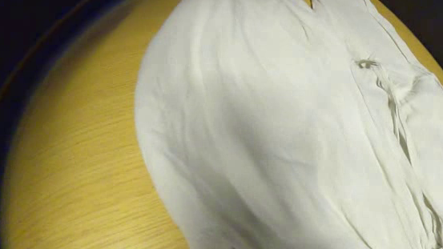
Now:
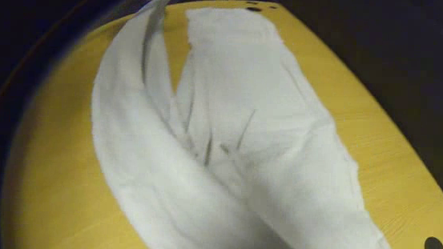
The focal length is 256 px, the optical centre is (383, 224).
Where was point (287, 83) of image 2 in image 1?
[389, 40]
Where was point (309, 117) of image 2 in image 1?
[410, 69]
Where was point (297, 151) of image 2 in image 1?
[409, 86]
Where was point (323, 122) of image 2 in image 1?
[425, 73]
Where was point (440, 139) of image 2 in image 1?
out of view
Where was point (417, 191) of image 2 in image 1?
out of view
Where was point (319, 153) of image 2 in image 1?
[424, 95]
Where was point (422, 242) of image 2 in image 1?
out of view
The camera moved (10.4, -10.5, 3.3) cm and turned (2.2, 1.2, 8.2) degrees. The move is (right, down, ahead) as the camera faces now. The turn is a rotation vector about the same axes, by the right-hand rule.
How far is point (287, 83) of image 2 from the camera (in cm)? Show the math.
Same point in image 1: (389, 40)
Lens distortion: too large to triangulate
Estimated depth ≈ 32.7 cm
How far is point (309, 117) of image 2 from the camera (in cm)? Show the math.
Same point in image 1: (410, 69)
Lens distortion: too large to triangulate
Estimated depth ≈ 32.5 cm
